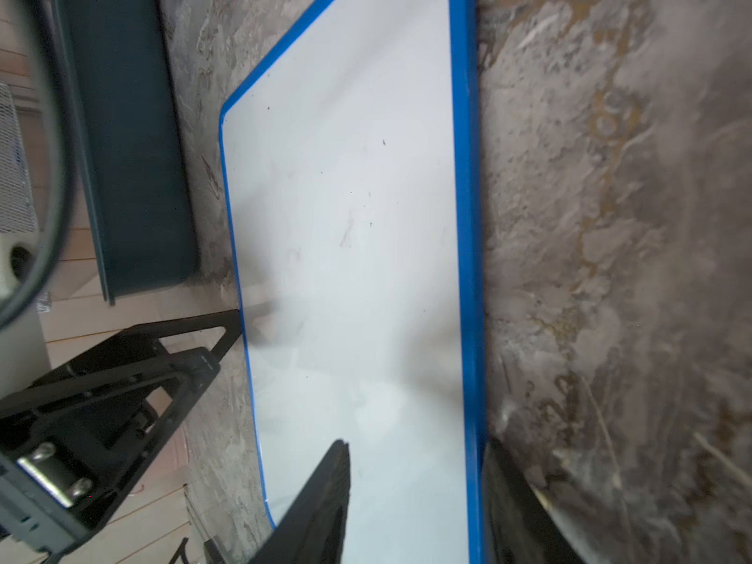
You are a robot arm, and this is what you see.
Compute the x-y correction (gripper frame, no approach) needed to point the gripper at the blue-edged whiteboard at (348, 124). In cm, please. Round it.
3 cm left, 8 cm up
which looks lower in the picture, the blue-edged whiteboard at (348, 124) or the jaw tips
the jaw tips
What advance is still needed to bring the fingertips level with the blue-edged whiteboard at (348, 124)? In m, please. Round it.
0.07 m
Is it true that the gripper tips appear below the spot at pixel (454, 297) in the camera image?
yes
